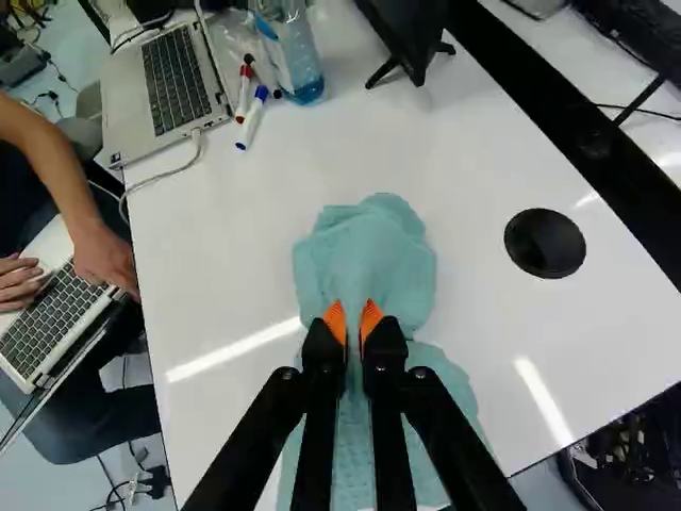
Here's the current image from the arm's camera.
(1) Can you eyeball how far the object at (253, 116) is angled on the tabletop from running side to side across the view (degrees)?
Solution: 77°
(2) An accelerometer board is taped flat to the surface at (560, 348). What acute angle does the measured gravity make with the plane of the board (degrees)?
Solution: 90°
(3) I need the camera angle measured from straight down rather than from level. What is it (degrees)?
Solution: 22°
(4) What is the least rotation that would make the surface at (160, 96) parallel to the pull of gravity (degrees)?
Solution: 89°
